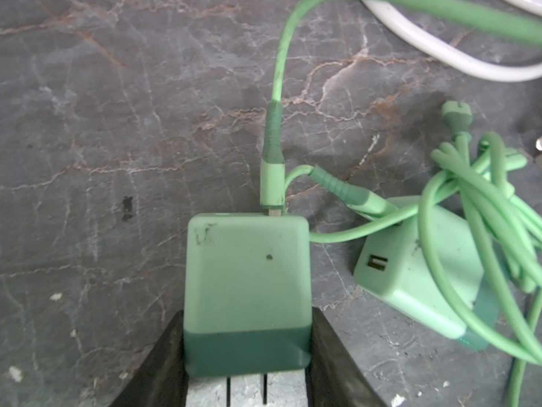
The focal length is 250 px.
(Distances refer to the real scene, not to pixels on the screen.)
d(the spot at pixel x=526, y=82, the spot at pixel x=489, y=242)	0.12 metres
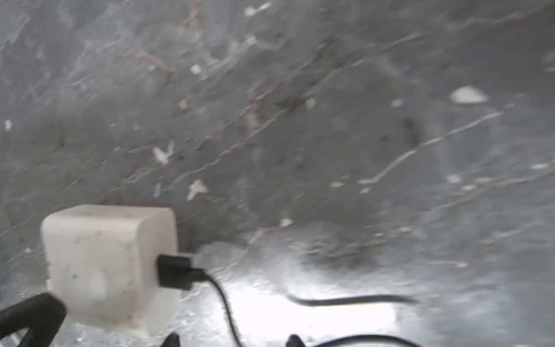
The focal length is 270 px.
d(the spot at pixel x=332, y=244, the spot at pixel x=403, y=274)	0.03 metres
